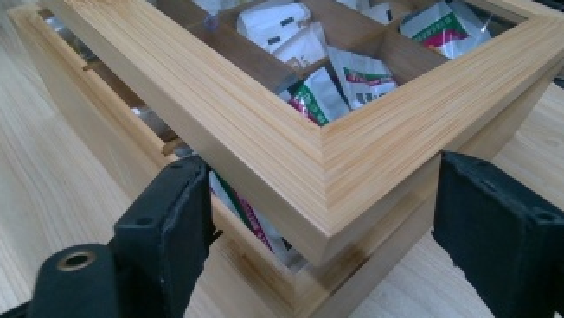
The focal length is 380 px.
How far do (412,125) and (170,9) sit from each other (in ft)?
0.601

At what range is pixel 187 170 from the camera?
8.8 centimetres

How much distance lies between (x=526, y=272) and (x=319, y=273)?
61 millimetres

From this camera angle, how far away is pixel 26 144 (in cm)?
24.2

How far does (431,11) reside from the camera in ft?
0.744

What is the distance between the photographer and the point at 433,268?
196mm

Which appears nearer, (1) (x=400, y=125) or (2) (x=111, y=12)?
(1) (x=400, y=125)

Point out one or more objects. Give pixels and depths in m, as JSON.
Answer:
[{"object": "windowed lid", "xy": [289, 139], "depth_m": 0.093}]

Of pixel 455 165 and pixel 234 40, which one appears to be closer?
pixel 455 165

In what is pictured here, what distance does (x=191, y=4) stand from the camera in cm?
21.7

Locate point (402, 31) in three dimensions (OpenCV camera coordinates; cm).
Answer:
(6.8, -7.2, 20.8)

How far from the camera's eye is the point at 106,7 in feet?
0.492

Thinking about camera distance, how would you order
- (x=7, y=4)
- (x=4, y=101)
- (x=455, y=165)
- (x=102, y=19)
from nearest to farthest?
(x=455, y=165) → (x=102, y=19) → (x=4, y=101) → (x=7, y=4)

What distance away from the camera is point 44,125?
0.254 metres

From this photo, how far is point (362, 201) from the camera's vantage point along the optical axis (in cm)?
8.2

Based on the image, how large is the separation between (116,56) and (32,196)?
0.138 metres

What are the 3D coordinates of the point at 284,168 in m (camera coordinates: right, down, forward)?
(0.001, 0.002, 0.086)

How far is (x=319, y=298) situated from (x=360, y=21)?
0.164m
